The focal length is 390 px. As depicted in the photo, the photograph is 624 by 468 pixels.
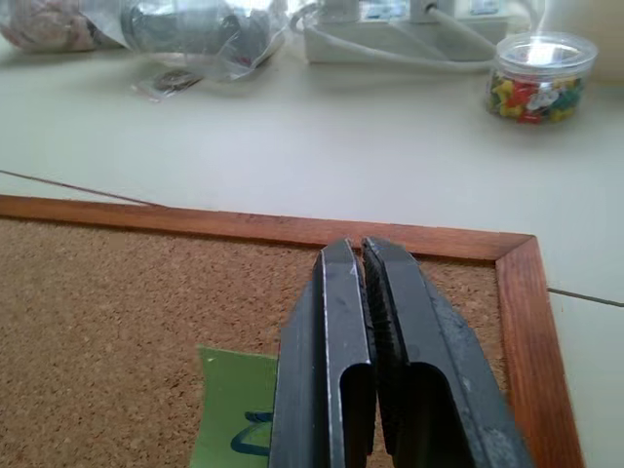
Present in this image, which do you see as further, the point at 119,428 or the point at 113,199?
the point at 113,199

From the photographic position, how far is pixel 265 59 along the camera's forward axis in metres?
0.347

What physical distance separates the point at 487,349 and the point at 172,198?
0.172 meters

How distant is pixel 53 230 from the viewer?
8.70 inches

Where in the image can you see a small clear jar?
(540,76)

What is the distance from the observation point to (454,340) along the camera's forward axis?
6.3 centimetres

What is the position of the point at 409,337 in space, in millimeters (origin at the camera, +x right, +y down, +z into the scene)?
(16, 17, 62)

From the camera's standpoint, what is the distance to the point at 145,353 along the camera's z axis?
156 millimetres

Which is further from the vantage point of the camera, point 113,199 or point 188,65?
point 188,65

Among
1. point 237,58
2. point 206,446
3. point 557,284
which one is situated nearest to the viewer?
point 206,446

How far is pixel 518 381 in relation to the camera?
12.7cm

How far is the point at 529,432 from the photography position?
11.6cm

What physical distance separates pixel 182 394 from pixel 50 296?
95 mm

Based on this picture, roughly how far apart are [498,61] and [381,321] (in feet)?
0.776

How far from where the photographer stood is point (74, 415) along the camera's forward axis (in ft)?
0.461

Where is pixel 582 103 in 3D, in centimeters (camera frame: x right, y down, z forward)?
(17.8, -8.4, 24.4)

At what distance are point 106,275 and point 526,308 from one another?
189mm

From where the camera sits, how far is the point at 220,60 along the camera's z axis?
309 millimetres
